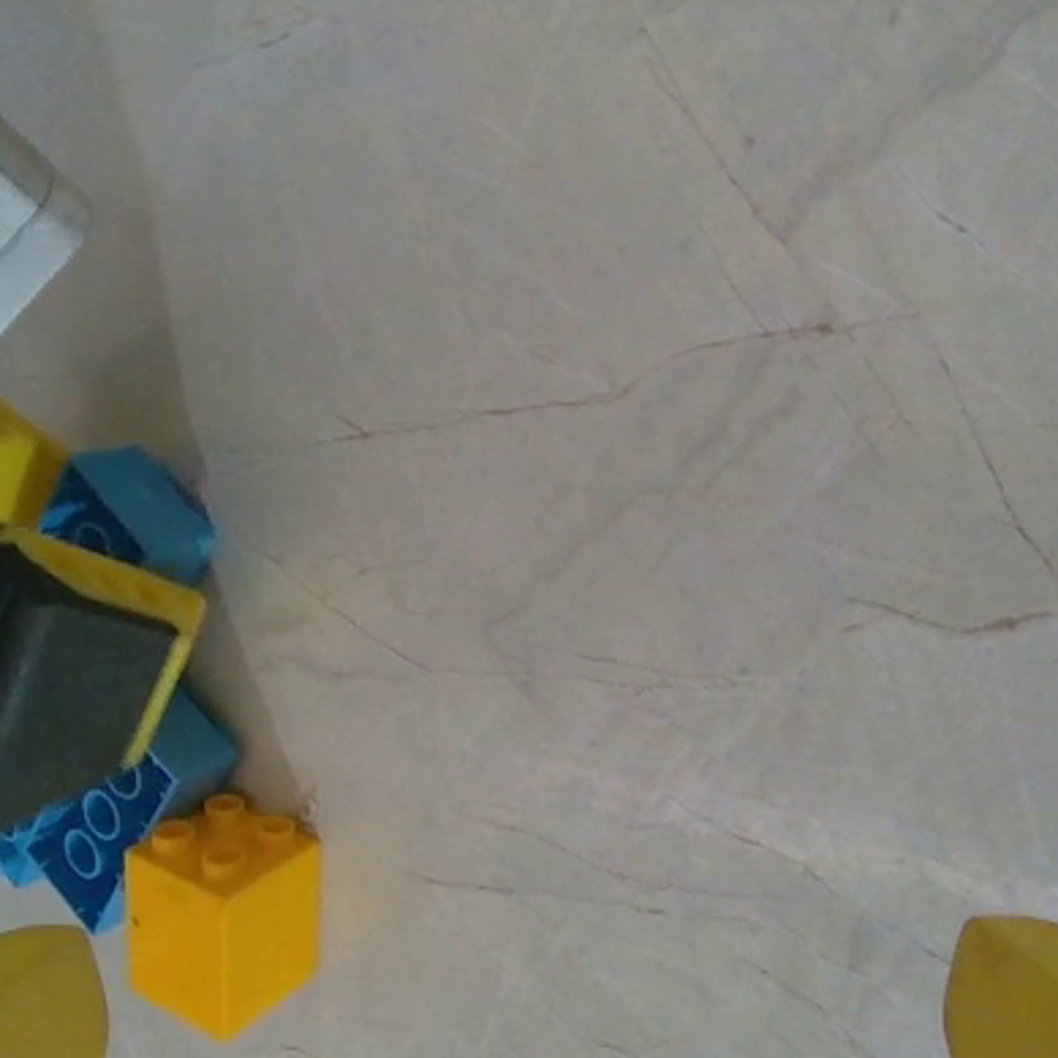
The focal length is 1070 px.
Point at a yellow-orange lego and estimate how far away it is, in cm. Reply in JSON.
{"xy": [224, 885], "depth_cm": 23.3}
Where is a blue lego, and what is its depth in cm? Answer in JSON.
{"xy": [121, 504], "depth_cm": 22.9}
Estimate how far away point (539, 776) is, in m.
0.216
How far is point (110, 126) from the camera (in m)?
0.241
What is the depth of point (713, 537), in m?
0.187
